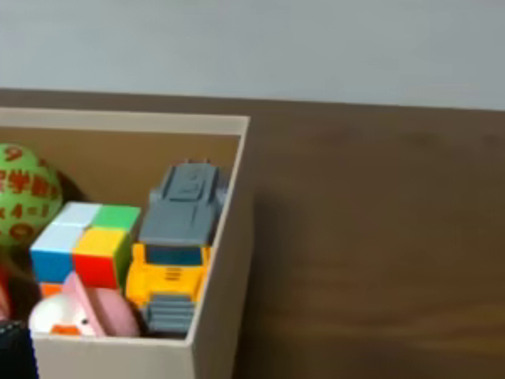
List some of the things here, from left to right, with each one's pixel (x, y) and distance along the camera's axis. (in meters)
- pink white plush toy: [78, 309]; 0.260 m
- colorful puzzle cube: [93, 241]; 0.306 m
- yellow gray toy truck: [169, 270]; 0.297 m

